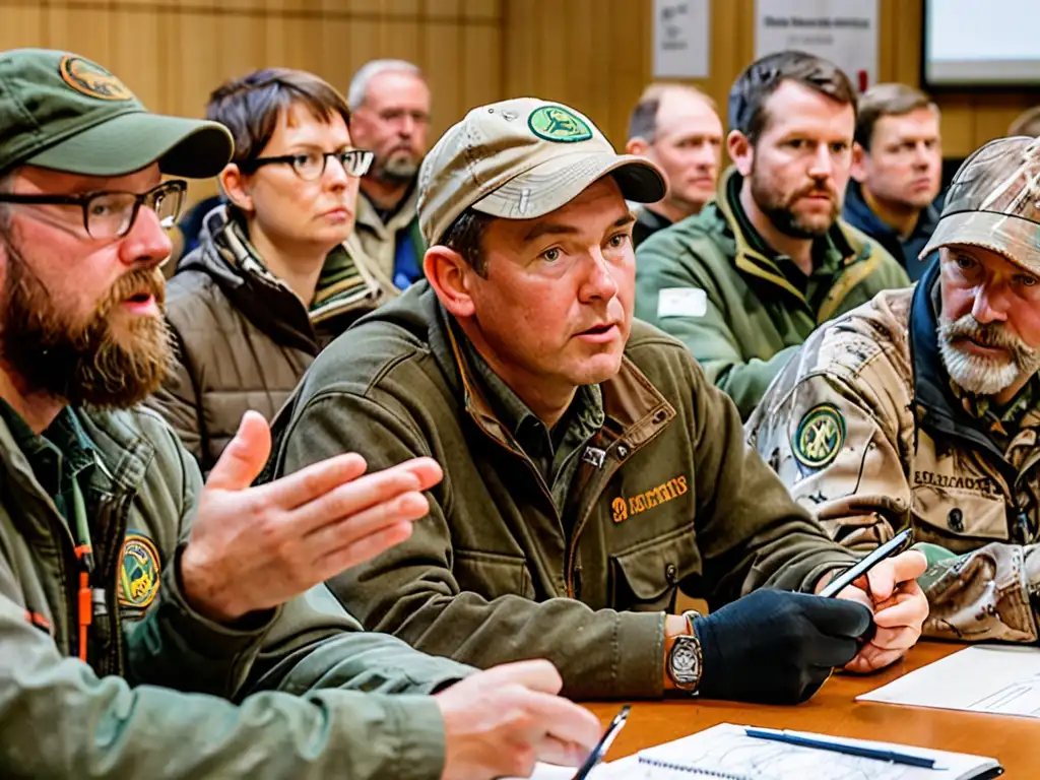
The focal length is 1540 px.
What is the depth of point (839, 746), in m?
1.810
